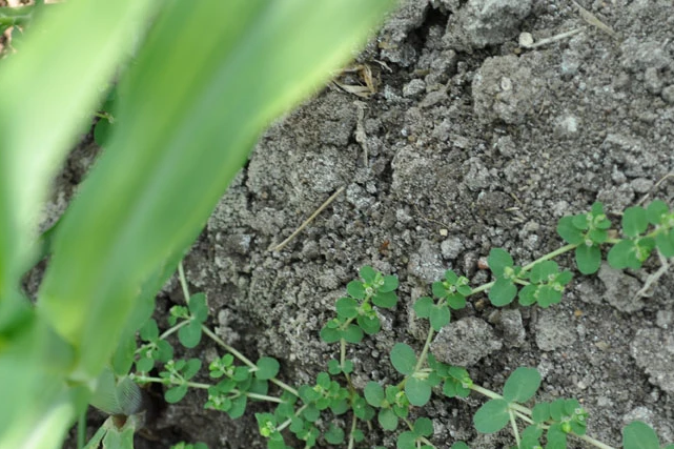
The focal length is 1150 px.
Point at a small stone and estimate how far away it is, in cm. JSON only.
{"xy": [465, 342], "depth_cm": 29.0}
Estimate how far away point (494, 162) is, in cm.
29.1
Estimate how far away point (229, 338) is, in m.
0.317
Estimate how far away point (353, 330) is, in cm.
29.7
